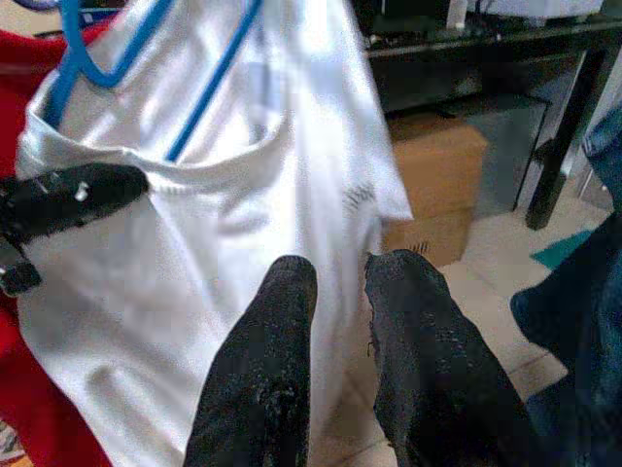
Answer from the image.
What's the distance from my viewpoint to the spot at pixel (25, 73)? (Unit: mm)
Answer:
244 mm
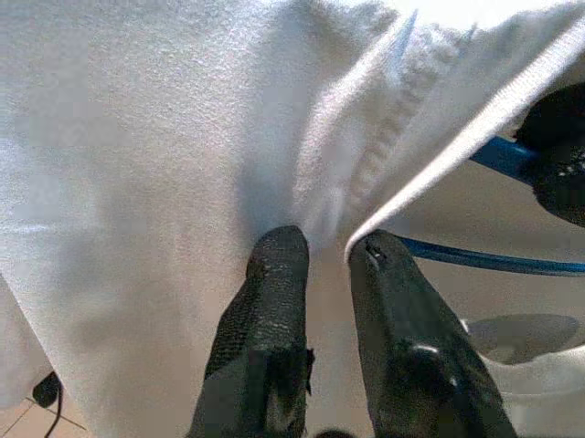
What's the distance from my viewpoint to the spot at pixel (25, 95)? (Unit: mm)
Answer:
75 mm
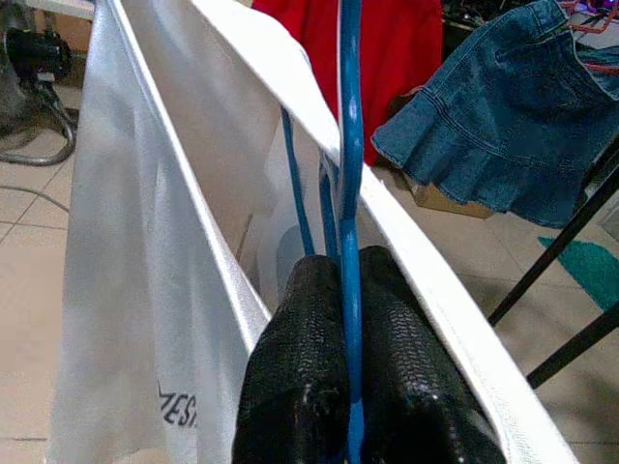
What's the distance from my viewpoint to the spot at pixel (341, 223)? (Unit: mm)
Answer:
79 mm
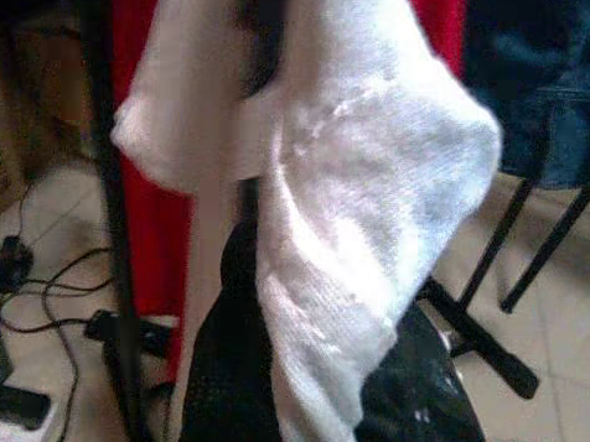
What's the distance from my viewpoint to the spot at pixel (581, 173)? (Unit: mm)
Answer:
616 mm
